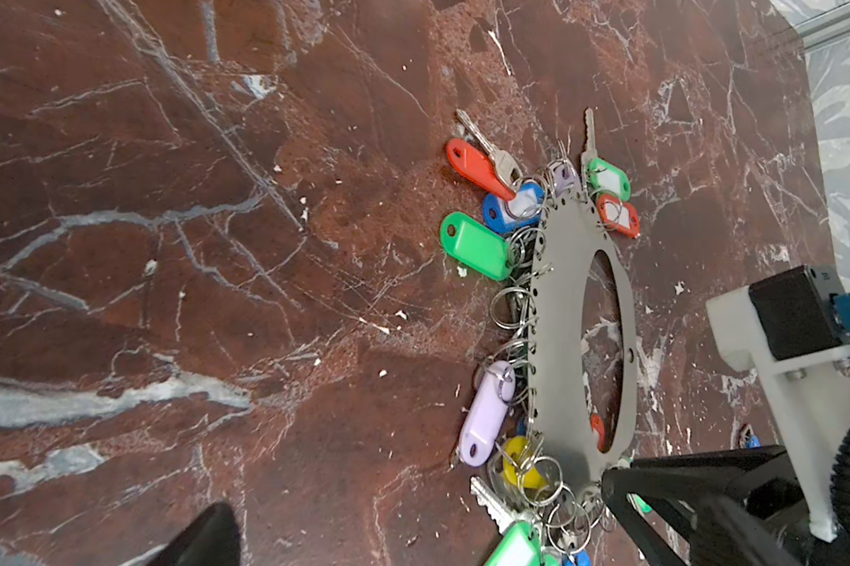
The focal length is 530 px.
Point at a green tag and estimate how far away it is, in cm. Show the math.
Location: (468, 240)
Endpoints: (441, 224), (510, 267)
Size in the image = √((510 − 441)² + (267 − 224)²) = 81 px
True size ≈ 4.5 cm
Depth = focal length × true size / size in the image = 530 × 4.5 / 81 = 29.4 cm
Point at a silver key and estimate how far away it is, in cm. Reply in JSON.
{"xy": [505, 164], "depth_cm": 29.9}
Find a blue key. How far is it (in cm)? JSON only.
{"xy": [516, 214], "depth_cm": 29.7}
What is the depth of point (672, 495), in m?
0.238
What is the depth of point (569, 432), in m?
0.285
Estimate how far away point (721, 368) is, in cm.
43.3
